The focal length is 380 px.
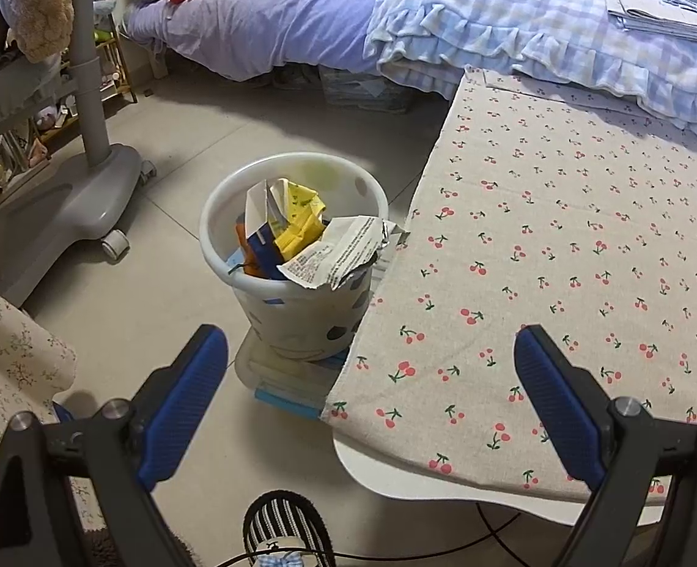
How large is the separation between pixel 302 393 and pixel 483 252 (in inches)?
10.45

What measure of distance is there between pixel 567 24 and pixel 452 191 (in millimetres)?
380

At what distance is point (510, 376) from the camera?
230 mm

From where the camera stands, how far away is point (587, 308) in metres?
0.253

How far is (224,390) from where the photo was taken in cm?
56.5

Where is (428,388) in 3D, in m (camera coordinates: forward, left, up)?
(0.232, -0.050, -0.069)

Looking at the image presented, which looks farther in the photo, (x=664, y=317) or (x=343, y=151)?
(x=343, y=151)

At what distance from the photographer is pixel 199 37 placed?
989 millimetres

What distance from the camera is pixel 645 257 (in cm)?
27.4

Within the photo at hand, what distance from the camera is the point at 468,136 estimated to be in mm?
402

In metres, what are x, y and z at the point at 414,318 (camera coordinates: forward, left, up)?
(0.266, -0.047, -0.025)

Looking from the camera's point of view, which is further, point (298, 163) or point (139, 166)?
point (139, 166)

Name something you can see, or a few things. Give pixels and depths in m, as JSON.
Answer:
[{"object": "white bin", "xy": [291, 320], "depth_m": 0.366}, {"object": "trash", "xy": [318, 246], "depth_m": 0.320}, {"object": "bed", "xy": [276, 21], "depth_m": 0.790}]

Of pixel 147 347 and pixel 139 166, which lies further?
pixel 139 166

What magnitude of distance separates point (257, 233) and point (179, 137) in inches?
39.17

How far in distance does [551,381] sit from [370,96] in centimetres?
108.7

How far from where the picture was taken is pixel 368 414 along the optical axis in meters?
0.218

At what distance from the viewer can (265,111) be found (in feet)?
3.641
